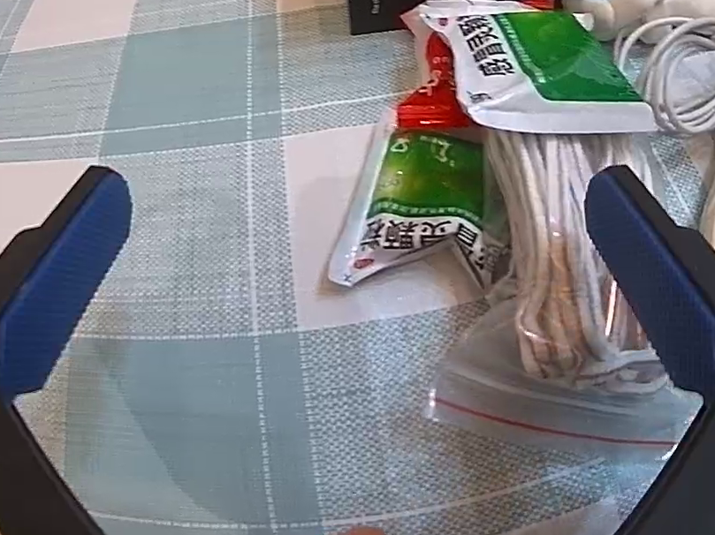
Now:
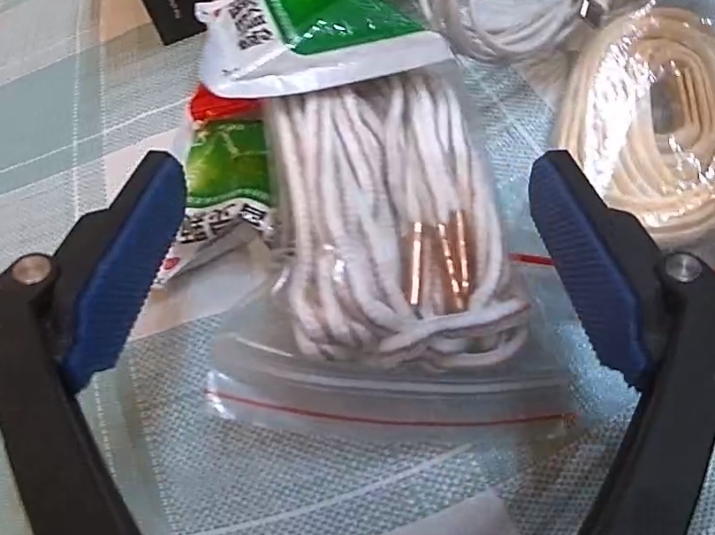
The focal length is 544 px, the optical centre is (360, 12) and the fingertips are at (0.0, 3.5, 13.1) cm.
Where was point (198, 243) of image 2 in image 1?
[401, 250]
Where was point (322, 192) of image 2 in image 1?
[558, 229]
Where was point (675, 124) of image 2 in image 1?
out of view
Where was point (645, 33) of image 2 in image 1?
out of view
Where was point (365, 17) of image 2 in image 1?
[600, 76]
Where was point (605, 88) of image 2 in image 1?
out of view
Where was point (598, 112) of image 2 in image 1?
out of view
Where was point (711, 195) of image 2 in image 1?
out of view
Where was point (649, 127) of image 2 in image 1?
out of view
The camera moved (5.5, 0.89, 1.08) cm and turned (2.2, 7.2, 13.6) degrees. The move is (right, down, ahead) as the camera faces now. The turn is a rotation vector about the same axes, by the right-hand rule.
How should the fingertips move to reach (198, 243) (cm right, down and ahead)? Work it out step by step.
Same point in image 1: (401, 250)
Lens distortion: too large to triangulate
Estimated depth ≈ 13.7 cm
Right of the camera ≈ -4.5 cm
Down from the camera ≈ 6.4 cm
From the fingertips = (right, down, depth) - fingertips = (-4.5, 6.4, 13.7) - (0.0, 3.5, 13.1) = (-4.5, 2.9, 0.6) cm
Between the fingers? no
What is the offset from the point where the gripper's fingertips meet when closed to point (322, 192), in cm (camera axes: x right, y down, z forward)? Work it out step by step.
Same point in image 1: (558, 229)
Lens distortion: too large to triangulate
Estimated depth ≈ 11.7 cm
Right of the camera ≈ -0.9 cm
Down from the camera ≈ 4.0 cm
From the fingertips = (right, down, depth) - fingertips = (-0.9, 4.0, 11.7) - (0.0, 3.5, 13.1) = (-0.9, 0.5, -1.4) cm
Between the fingers? yes
